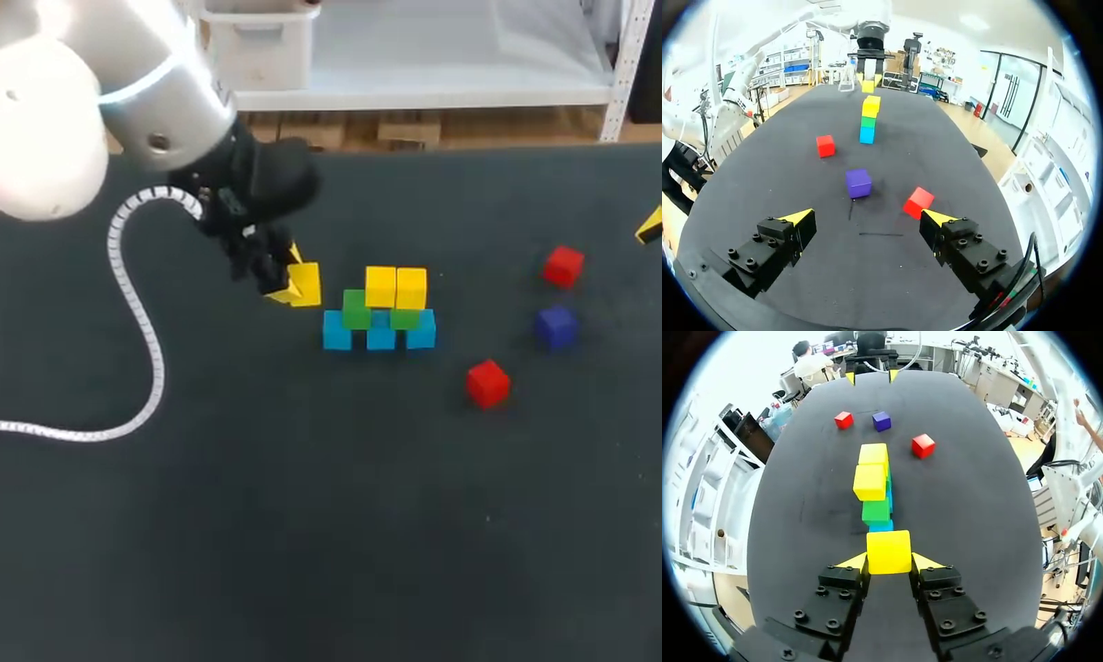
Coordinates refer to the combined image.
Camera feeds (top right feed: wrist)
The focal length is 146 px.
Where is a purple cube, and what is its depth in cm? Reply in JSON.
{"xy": [859, 182], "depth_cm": 19.7}
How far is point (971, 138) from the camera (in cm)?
217.4
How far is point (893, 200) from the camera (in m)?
0.214
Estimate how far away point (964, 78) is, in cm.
337.1
